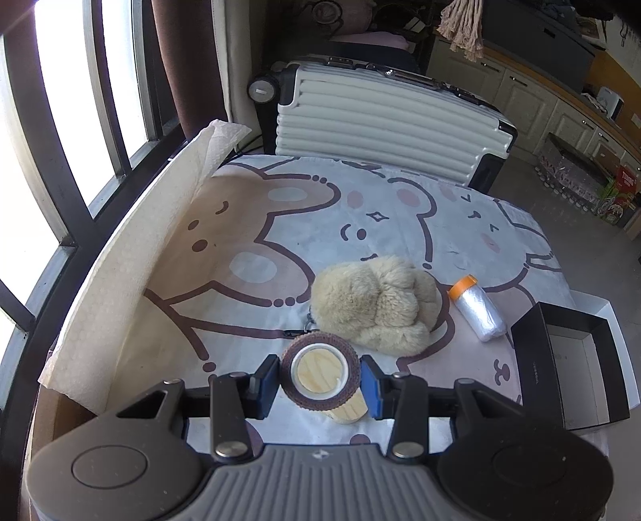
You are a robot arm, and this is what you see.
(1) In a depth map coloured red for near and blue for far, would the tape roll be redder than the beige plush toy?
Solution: yes
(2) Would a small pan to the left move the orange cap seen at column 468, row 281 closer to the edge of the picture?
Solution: yes
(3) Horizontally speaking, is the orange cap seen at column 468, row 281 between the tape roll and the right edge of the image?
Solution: yes
